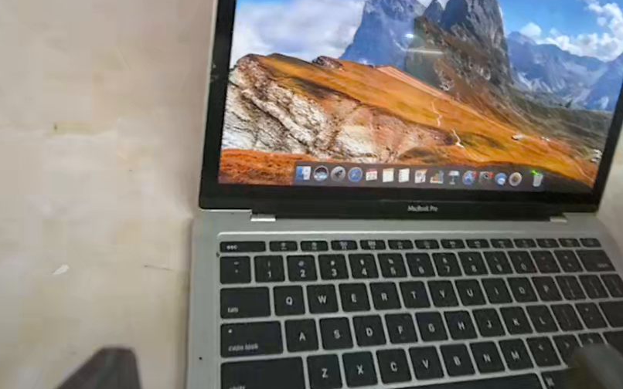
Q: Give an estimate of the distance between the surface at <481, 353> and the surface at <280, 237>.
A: Approx. 130 millimetres
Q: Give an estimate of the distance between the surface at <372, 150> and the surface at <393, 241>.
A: Approx. 56 millimetres
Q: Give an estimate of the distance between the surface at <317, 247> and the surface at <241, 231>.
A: Approx. 46 millimetres
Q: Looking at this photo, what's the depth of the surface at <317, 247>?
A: Approx. 329 millimetres
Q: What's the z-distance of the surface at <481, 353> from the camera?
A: Approx. 311 millimetres
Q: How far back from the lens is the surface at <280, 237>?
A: Approx. 328 millimetres
